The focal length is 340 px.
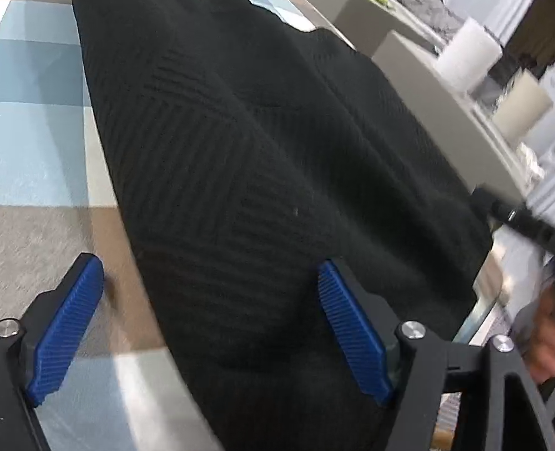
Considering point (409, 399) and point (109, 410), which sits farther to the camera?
point (109, 410)

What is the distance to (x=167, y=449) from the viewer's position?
11.2cm

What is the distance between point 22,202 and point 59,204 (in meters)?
0.019

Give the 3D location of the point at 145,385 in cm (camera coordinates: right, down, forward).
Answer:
(-4.9, 6.7, 12.1)

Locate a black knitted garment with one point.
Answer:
(247, 131)

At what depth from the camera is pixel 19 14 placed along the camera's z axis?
0.173 metres

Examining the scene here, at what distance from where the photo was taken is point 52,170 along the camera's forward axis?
141 mm

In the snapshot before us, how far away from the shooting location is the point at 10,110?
0.138 meters

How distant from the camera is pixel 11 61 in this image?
15.1 centimetres

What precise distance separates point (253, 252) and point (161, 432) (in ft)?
0.275

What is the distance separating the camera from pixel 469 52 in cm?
54.9

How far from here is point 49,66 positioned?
169 millimetres

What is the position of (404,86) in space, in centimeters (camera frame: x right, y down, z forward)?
(26.2, -26.0, 60.3)

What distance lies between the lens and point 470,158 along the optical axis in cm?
53.0

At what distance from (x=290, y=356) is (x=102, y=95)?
0.475 feet

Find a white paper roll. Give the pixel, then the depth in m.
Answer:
(469, 53), 0.549 m

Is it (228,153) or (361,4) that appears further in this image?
(361,4)

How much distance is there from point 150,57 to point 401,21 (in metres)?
1.099

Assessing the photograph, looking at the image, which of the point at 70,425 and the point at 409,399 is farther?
the point at 70,425
